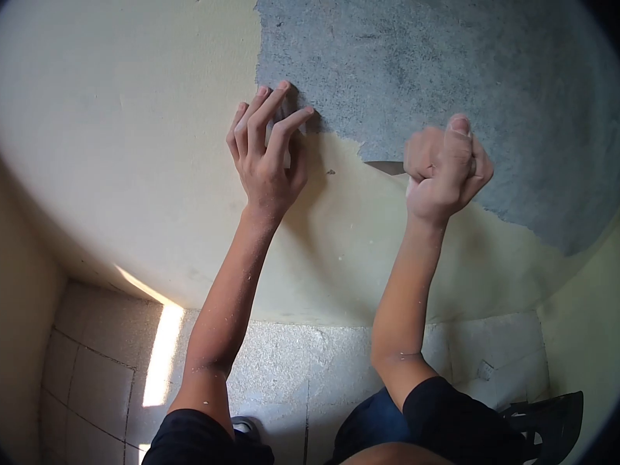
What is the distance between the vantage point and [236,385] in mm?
641

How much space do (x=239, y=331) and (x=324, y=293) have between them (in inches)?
13.18

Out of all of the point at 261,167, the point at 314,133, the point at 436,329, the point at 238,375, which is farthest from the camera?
the point at 436,329

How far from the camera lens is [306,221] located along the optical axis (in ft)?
1.349

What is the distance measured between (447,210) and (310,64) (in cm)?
20.3

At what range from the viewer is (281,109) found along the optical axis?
10.24 inches

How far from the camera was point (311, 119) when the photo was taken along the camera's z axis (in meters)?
0.271

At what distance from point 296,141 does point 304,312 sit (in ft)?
1.939

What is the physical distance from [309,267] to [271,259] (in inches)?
3.40

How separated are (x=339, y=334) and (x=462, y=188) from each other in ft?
2.541

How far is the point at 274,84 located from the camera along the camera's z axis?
0.766 feet

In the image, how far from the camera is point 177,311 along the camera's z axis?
0.755 m

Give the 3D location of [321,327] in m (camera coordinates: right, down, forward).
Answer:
(0.045, 0.345, 0.822)

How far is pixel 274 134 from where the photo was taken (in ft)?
0.780

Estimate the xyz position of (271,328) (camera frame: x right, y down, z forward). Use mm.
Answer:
(-136, 345, 799)

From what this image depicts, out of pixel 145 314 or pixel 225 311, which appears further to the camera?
pixel 145 314

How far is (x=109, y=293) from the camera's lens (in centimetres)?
73.2

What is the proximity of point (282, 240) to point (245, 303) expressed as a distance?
15.8 cm

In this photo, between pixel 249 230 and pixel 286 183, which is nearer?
pixel 286 183

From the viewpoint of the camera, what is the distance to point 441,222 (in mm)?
208

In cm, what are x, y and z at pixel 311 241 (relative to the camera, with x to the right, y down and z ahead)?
(0.3, 1.6, 45.4)

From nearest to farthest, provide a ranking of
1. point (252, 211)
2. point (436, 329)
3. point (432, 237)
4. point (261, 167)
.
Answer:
point (432, 237)
point (261, 167)
point (252, 211)
point (436, 329)

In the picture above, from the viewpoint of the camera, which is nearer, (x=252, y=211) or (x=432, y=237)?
(x=432, y=237)
